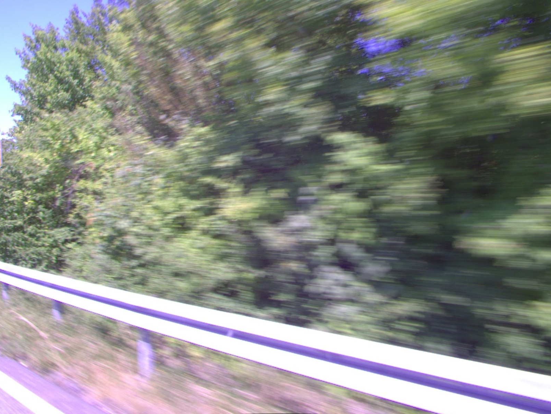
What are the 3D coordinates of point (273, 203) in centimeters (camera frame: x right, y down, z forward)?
(-1, -3, 330)

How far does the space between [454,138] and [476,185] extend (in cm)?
81

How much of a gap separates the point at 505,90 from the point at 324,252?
73.9 inches

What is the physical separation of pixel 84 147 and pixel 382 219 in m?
8.41

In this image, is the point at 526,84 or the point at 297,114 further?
the point at 297,114

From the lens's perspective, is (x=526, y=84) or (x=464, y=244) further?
(x=464, y=244)

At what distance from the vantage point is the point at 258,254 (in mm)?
3542

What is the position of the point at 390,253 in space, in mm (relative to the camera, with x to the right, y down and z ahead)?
(954, 373, 2790)

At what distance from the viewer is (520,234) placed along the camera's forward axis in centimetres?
209

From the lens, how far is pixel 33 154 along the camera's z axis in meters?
8.54

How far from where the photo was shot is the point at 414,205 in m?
2.35

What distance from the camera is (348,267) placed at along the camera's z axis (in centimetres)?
497

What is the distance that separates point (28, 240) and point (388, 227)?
10.1m

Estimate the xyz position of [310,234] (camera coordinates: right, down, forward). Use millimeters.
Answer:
(310, 231, 2941)

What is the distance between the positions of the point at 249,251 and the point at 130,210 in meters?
2.37

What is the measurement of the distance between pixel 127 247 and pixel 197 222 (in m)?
1.16

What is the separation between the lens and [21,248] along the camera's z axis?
842cm

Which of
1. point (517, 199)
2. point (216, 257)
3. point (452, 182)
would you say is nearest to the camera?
point (517, 199)

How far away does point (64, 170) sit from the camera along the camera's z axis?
28.7 feet

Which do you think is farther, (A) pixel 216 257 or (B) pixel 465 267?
(A) pixel 216 257

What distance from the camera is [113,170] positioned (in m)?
8.20

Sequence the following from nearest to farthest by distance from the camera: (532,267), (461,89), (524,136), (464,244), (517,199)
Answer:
(461,89), (524,136), (532,267), (517,199), (464,244)

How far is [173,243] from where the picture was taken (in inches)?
173
